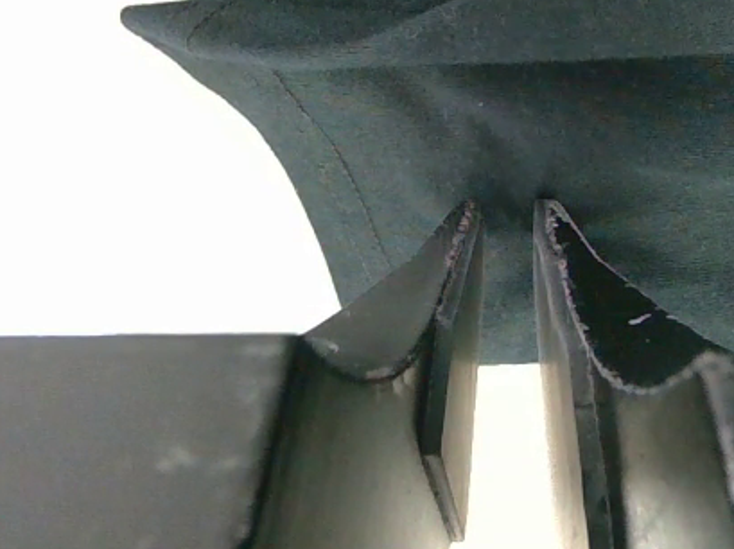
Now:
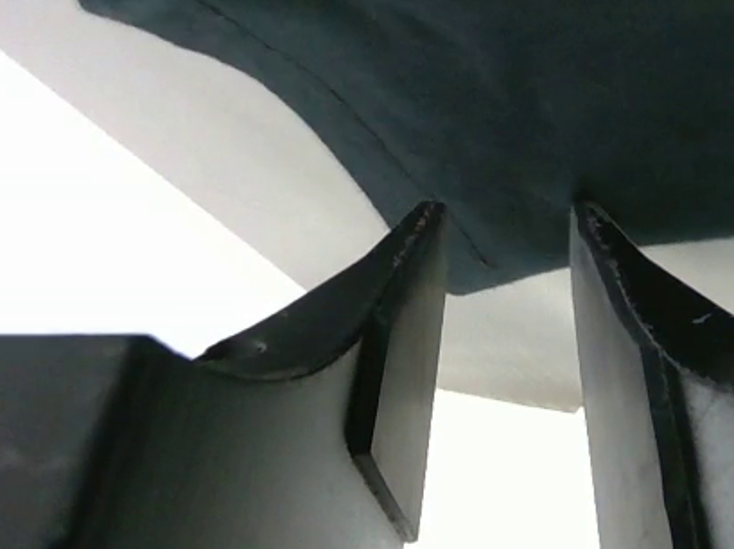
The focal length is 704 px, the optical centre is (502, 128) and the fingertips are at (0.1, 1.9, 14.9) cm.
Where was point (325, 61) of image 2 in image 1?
[359, 134]
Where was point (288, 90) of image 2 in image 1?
[289, 148]
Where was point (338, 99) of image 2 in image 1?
[344, 169]
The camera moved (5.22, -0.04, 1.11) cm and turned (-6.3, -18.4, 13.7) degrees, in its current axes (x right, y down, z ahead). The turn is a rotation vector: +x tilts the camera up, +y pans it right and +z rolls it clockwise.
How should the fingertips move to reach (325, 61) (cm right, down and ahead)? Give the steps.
Same point in image 1: (359, 134)
Lens distortion: small
Without the rotation = (359, 134) rotated by (6.3, 18.4, -13.7) degrees = (582, 63)
Shift in x = 582 − 325 = 257 px
Pixels from centre = 582 − 502 = 80 px
Depth = (focal length × move right − pixels from centre × move ahead) ÷ shift = (704 × 5.22 − 80 × 1.11) ÷ 257 = (3674.88 − 88.8) ÷ 257 = 3586.08 ÷ 257 = 14.0 cm
Right of the camera = (x − centre x) × depth ÷ focal length = (325 − 502) × 14.0 ÷ 704 = -3.5 cm
Down from the camera = (y − centre y) × depth ÷ focal length = (61 − 128) × 14.0 ÷ 704 = -1.3 cm
From the fingertips = (right, down, depth) − fingertips = (-3.5, -1.3, 14.0) − (0.1, 1.9, 14.9) = (-3.6, -3.2, -0.9) cm
If I closed now, would that point be between the fingertips? no
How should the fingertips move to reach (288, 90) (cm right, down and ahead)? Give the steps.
Same point in image 1: (289, 148)
Lens distortion: small
Without the rotation = (289, 148) rotated by (6.3, 18.4, -13.7) degrees = (521, 93)
Shift in x = 521 − 288 = 233 px
Pixels from centre = 521 − 502 = 19 px
Depth = (focal length × move right − pixels from centre × move ahead) ÷ shift = (704 × 5.22 − 19 × 1.11) ÷ 233 = (3674.88 − 21.09) ÷ 233 = 3653.79 ÷ 233 = 15.7 cm
Right of the camera = (x − centre x) × depth ÷ focal length = (288 − 502) × 15.7 ÷ 704 = -4.8 cm
Down from the camera = (y − centre y) × depth ÷ focal length = (90 − 128) × 15.7 ÷ 704 = -0.8 cm
From the fingertips = (right, down, depth) − fingertips = (-4.8, -0.8, 15.7) − (0.1, 1.9, 14.9) = (-4.9, -2.7, 0.8) cm
If I closed now, would that point be between the fingertips? no
